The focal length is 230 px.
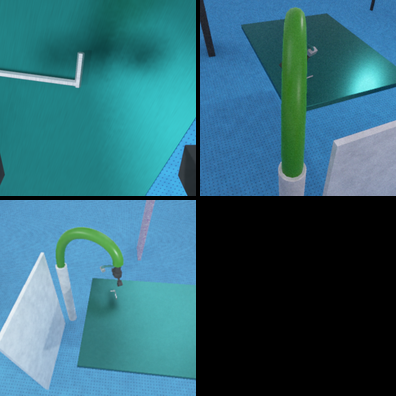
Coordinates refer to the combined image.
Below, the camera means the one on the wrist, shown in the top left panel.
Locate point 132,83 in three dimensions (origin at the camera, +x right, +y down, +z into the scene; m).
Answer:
(0.032, -0.013, 0.211)

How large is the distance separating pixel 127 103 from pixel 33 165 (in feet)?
0.418

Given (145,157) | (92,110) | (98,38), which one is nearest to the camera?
(98,38)

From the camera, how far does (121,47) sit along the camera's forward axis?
196mm

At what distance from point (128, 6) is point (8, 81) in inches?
4.91

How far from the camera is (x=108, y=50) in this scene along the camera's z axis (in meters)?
0.197

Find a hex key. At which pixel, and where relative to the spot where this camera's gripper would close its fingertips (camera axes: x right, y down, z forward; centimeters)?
(45, 78), offset (-4.3, -5.3, 7.1)

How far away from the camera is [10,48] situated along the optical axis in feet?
0.649

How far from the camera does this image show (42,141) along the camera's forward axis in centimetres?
24.2

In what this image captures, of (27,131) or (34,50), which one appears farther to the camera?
(27,131)

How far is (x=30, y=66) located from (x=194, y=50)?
0.142 m

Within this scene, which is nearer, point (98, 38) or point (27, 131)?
point (98, 38)

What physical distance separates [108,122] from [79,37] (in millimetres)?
88

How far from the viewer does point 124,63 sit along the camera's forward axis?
20.2 centimetres

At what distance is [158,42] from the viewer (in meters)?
0.194

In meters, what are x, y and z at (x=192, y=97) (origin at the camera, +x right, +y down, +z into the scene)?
(0.087, -0.001, 0.215)

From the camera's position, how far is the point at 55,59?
202 millimetres

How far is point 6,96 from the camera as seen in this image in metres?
0.219
